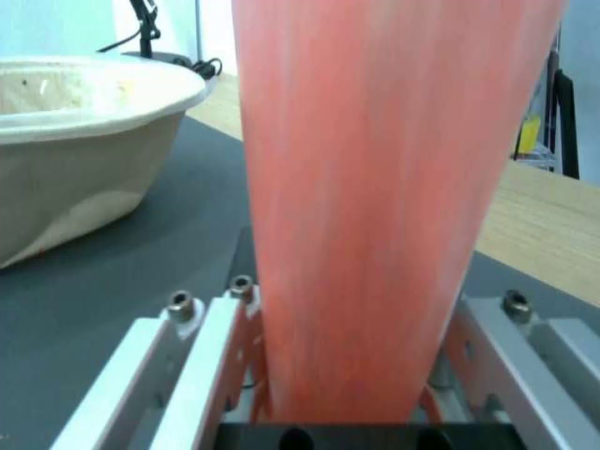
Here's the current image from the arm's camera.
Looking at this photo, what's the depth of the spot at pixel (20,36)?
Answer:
About 851mm from the camera.
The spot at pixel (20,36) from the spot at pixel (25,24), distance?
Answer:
Around 31mm, point to point.
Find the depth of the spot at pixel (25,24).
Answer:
Depth: 853mm.
